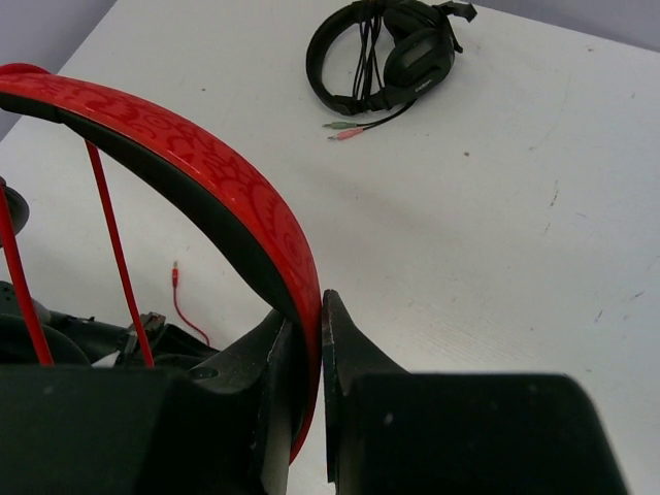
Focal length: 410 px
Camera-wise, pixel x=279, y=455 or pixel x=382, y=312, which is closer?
Pixel x=279, y=455.
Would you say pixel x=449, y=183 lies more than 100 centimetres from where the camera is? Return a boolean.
false
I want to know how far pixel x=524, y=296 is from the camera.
Pixel x=524, y=296 sits about 42.7 centimetres away.
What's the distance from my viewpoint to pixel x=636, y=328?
It's about 39.5 centimetres away.
